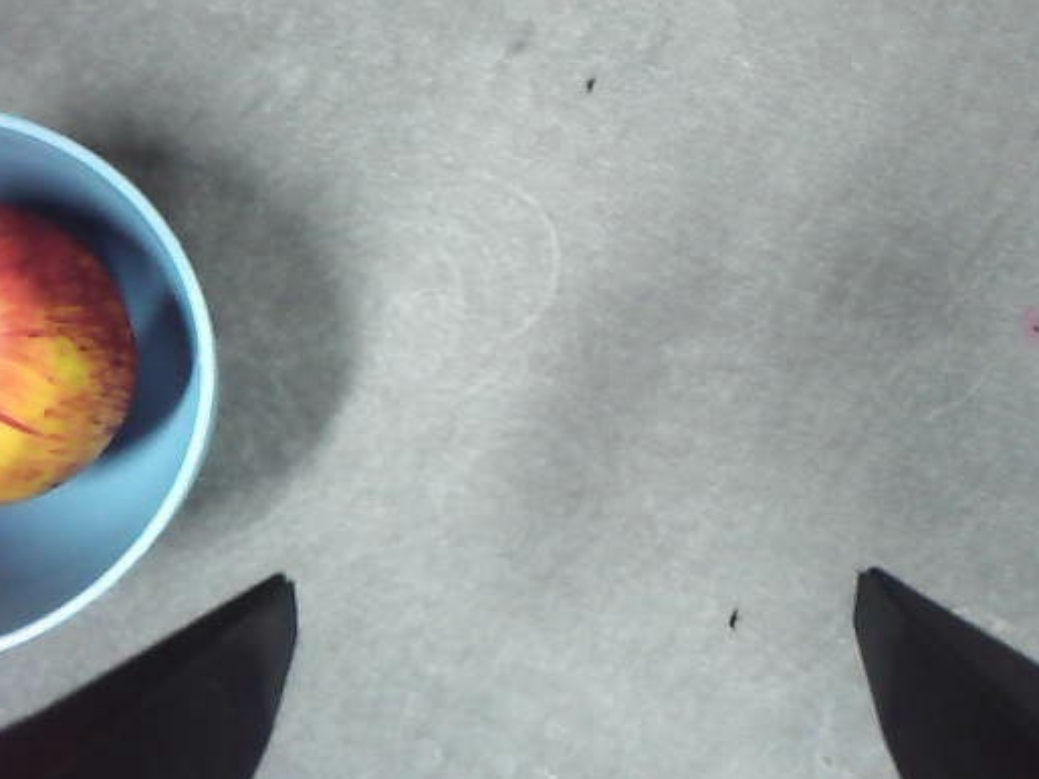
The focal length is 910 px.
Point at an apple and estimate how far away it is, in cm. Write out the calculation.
Location: (25, 340)
Edges: (26, 212), (26, 497)
Apparent span = 497 - 212 = 285 px
Real span ≈ 6.2 cm
Depth = focal length × real span / apparent span = 910 × 6.2 / 285 = 19.8 cm
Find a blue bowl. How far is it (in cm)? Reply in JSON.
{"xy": [3, 572], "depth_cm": 21.9}
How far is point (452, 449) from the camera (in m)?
0.26
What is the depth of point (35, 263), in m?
0.20
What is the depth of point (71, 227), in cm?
23.2
